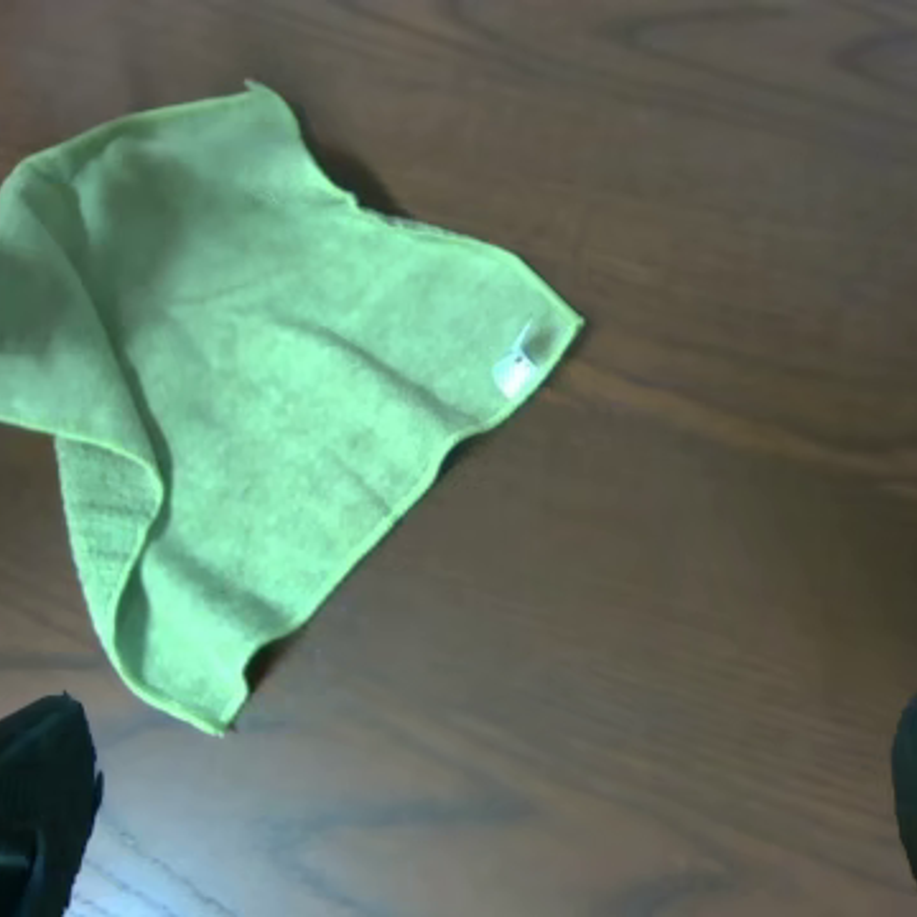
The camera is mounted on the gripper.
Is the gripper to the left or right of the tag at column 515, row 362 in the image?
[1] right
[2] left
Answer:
2
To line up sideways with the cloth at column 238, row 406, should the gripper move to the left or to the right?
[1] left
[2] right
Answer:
1
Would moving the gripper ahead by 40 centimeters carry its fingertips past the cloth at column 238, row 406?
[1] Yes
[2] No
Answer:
1
